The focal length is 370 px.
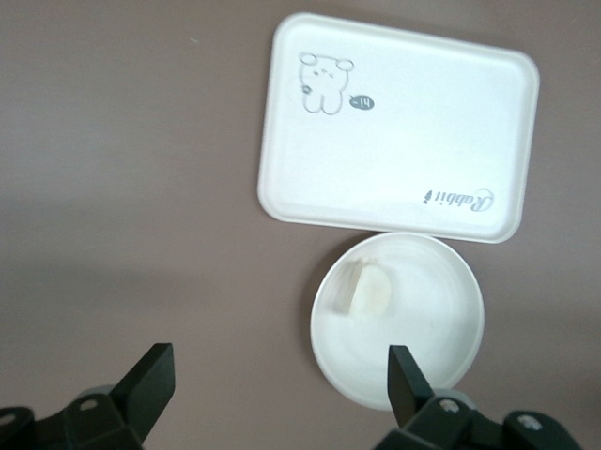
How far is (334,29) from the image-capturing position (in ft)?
1.288

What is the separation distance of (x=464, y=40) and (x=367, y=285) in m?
0.301

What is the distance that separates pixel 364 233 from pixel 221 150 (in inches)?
7.19

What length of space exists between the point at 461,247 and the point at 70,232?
43.0 cm

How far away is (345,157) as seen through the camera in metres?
0.402

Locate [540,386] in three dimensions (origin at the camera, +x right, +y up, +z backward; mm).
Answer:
(296, -198, -451)

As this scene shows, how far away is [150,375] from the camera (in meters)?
0.128

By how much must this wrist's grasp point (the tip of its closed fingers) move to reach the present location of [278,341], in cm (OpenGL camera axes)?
(-1.8, -6.4, -24.3)

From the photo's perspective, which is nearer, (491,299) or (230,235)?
(230,235)

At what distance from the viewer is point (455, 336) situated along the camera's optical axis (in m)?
0.418

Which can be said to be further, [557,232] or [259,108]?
[557,232]

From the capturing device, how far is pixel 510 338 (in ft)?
1.451

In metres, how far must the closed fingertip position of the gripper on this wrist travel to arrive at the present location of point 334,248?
0.253

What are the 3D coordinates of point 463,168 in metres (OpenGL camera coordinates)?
(0.185, 0.070, -0.420)

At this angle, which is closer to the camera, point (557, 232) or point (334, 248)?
point (334, 248)

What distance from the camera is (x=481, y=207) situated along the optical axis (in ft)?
1.395

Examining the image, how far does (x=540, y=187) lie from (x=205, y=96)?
1.324ft

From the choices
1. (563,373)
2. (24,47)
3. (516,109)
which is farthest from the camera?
(563,373)

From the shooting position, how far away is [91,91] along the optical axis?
1.206 feet

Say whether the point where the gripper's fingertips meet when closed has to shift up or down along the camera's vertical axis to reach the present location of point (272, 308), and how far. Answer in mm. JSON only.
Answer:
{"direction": "down", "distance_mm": 27}

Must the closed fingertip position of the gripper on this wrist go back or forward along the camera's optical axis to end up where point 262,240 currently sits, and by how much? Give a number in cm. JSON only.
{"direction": "forward", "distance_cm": 23.4}

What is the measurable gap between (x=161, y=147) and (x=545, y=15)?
0.464 metres

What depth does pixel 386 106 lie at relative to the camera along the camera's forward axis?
40.5cm

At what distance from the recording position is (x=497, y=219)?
0.428m

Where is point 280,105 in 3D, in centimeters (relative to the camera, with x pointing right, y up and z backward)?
(-2.5, 13.3, -39.0)

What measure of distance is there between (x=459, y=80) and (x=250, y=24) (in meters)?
0.241

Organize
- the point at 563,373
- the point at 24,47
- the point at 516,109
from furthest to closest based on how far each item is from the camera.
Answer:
the point at 563,373, the point at 516,109, the point at 24,47
